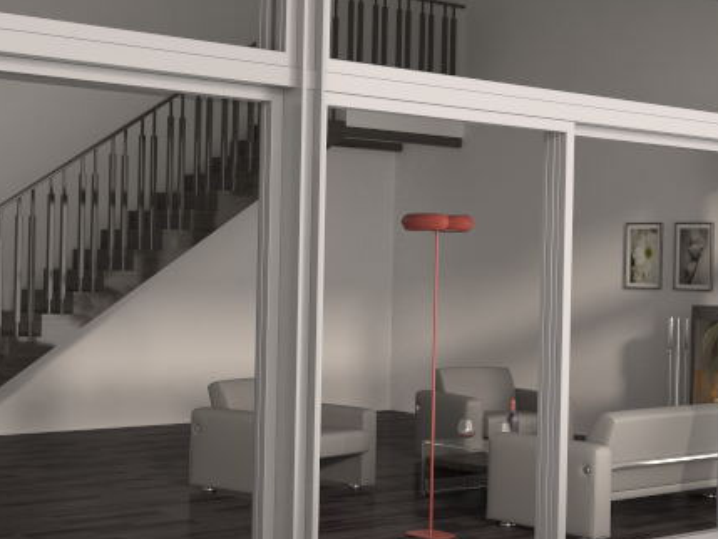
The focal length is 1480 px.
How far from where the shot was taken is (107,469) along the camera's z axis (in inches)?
419

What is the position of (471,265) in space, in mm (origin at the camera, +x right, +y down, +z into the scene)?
(1104, -42, 14560)

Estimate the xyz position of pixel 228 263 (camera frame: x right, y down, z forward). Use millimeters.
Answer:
(-1235, -56, 14094)

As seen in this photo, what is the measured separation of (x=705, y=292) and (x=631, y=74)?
81.8 inches

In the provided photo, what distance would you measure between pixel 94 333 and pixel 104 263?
854mm

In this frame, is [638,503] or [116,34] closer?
[116,34]

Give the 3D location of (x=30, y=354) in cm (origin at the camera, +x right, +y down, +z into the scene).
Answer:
(-257, 66, 1169)

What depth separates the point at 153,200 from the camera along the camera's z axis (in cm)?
1239

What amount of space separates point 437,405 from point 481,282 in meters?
3.42

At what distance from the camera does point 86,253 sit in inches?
506

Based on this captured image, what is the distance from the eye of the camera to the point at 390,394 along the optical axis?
15.4m

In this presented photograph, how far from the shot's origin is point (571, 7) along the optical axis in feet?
44.6

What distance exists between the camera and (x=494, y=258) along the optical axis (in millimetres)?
14315

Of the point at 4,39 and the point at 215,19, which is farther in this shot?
the point at 215,19

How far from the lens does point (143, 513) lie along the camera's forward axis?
29.0ft

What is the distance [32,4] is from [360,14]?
3.04m

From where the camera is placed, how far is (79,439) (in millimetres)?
12408

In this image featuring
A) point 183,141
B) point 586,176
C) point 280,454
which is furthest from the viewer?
point 586,176

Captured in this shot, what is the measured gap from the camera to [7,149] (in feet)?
41.4

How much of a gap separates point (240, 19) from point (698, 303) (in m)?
5.78

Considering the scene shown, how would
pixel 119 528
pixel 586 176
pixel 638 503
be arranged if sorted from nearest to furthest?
pixel 119 528, pixel 638 503, pixel 586 176

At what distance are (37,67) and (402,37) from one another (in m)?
10.2

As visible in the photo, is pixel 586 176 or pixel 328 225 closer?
pixel 586 176
